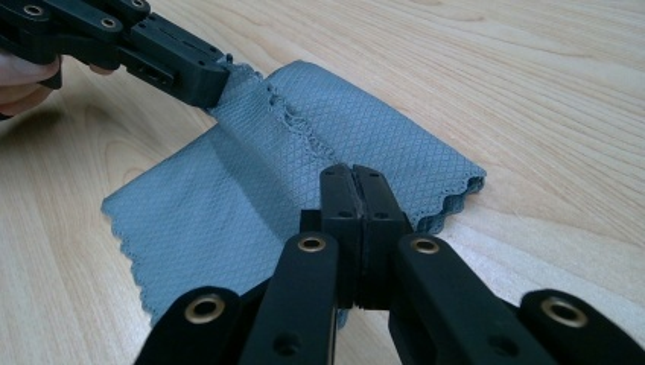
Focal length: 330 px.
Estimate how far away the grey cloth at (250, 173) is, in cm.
15.1
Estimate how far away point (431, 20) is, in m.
0.217
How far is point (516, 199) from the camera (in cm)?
13.7
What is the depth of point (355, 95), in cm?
15.7
